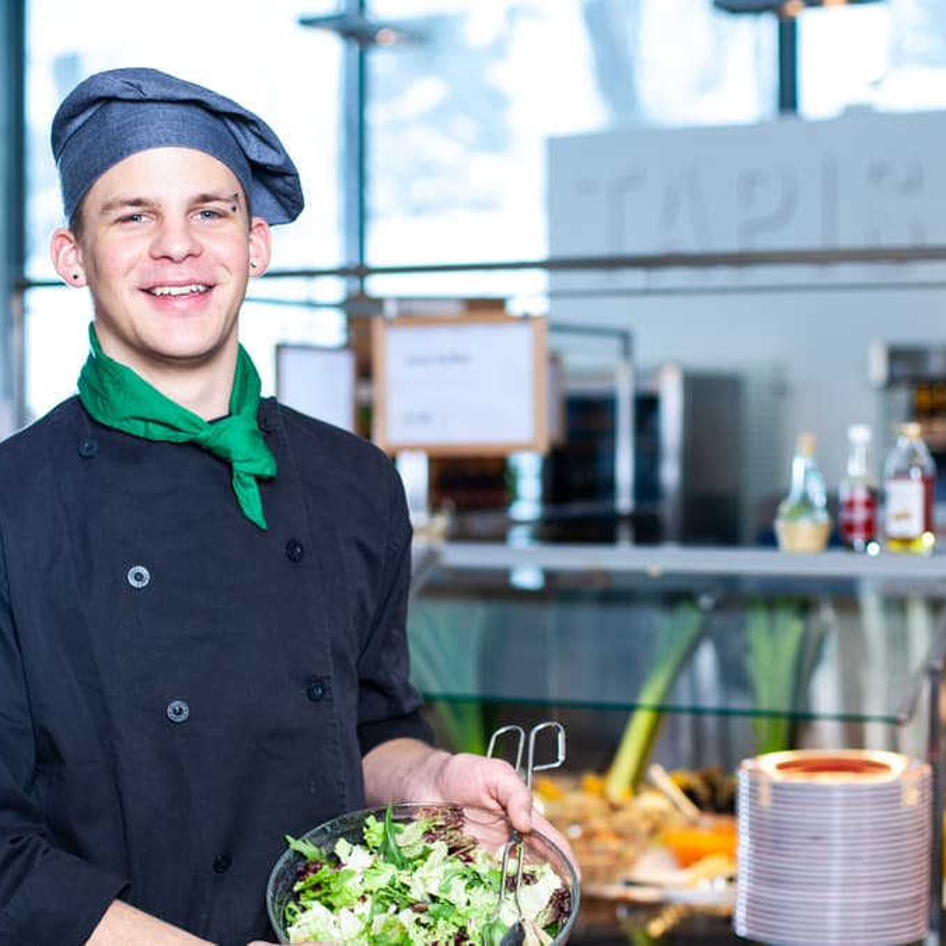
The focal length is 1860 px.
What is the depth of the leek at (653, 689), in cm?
310.5
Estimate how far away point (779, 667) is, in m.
3.029
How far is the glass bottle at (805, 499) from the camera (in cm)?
340.4
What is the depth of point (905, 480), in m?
3.295
